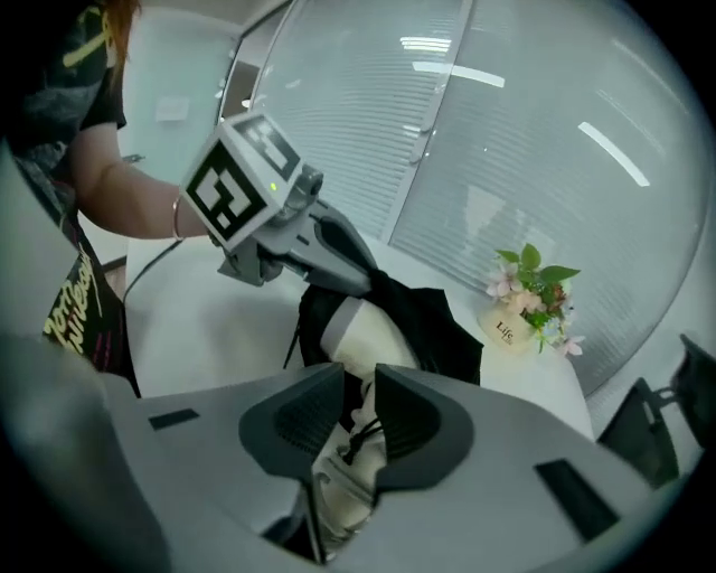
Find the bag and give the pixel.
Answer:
(448, 325)

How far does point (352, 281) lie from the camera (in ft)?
0.515

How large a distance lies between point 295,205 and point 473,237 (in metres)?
0.488

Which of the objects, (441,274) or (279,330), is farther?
(441,274)

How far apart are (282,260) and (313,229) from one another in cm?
3.9

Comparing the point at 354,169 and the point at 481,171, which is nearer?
the point at 481,171

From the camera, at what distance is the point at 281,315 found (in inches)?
8.35

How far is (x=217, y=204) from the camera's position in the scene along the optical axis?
0.080 metres

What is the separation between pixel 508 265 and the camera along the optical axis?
0.788 ft

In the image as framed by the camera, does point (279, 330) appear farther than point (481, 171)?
No

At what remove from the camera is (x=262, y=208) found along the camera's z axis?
83 millimetres

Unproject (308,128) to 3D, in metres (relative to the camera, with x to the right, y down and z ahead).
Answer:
(-0.218, -0.644, 0.540)

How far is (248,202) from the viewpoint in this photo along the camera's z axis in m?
0.080

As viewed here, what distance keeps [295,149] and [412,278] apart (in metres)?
0.361

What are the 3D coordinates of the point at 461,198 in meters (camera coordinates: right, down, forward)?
(0.283, -0.234, 0.402)

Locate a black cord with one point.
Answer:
(356,443)

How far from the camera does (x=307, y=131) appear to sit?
54.8 centimetres

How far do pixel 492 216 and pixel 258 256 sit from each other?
0.537 metres

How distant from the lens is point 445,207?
434 millimetres
